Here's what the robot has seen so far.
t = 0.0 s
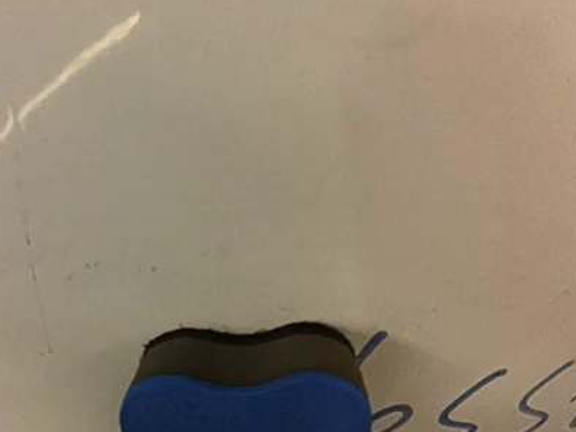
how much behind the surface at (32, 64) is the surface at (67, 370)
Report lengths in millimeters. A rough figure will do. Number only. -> 25
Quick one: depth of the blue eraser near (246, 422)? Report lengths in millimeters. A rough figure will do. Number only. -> 68
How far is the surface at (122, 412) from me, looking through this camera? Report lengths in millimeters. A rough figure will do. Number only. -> 69
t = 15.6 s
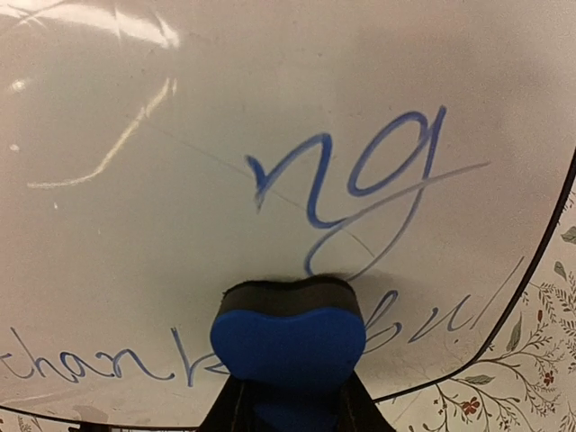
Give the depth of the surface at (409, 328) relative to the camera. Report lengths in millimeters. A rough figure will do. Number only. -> 110
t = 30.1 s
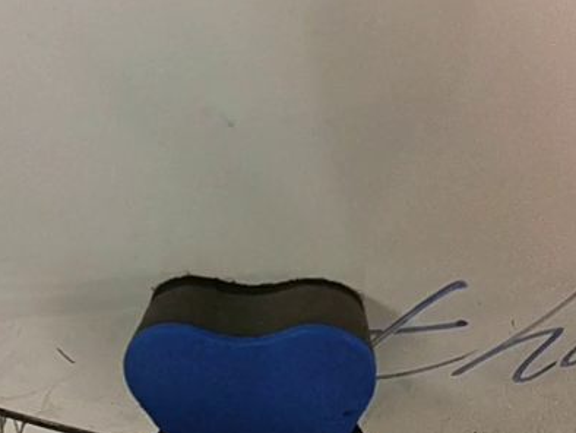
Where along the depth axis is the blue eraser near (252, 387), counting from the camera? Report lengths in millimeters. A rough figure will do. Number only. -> 74
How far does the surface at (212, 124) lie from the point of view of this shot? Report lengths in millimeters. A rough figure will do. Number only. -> 64
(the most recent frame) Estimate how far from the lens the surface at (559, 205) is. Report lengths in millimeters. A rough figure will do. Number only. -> 73
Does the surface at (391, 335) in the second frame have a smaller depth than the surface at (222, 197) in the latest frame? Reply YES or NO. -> NO
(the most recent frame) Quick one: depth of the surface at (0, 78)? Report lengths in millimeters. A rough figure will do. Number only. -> 59
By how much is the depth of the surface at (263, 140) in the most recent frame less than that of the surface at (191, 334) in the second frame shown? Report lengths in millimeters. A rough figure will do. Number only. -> 29
